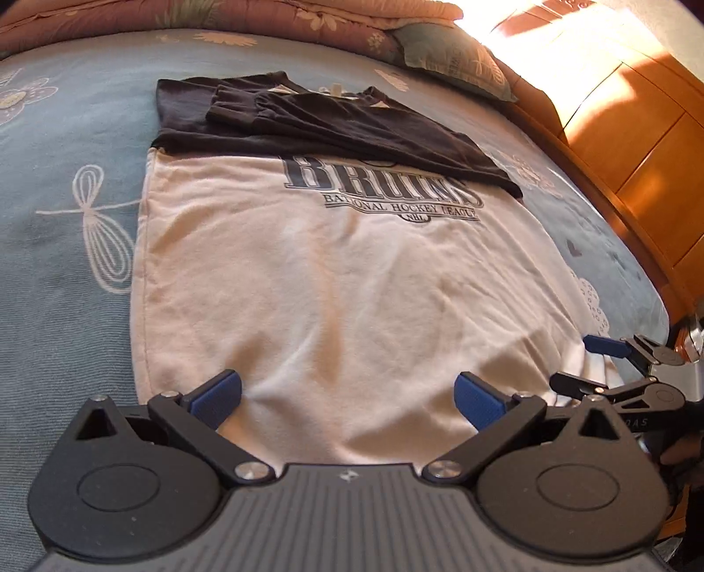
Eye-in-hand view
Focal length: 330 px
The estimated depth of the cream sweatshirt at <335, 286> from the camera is 21cm.
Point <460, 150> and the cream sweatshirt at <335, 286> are 33cm apart.
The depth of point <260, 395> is 15cm.
